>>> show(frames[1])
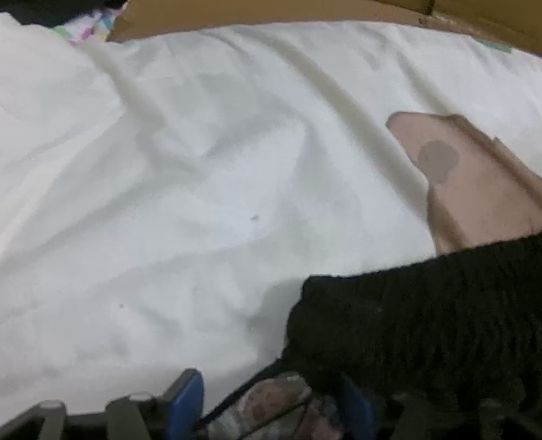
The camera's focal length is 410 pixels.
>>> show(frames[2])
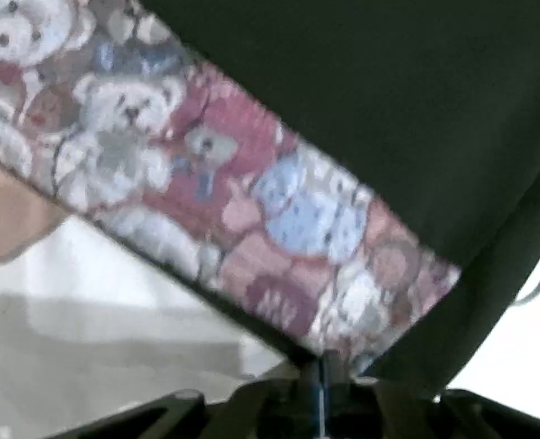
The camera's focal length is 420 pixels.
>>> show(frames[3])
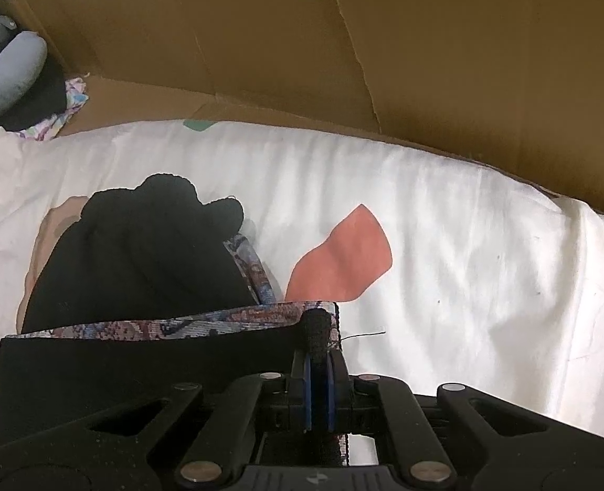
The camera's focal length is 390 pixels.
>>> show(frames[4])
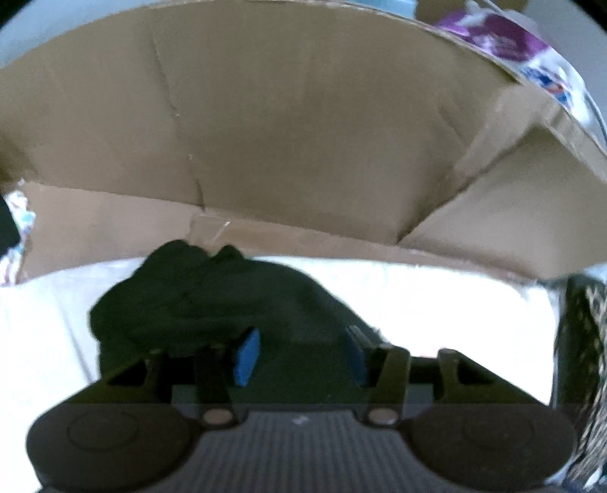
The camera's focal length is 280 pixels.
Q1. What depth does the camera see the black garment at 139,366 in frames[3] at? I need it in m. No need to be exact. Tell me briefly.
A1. Looks like 0.20 m.

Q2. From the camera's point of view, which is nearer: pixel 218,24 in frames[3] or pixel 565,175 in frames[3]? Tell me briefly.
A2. The nearer one is pixel 565,175 in frames[3].

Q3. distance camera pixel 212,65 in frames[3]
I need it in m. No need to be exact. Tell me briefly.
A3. Somewhere near 0.39 m.

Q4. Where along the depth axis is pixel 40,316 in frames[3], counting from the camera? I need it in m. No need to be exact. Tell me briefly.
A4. Its depth is about 0.24 m.

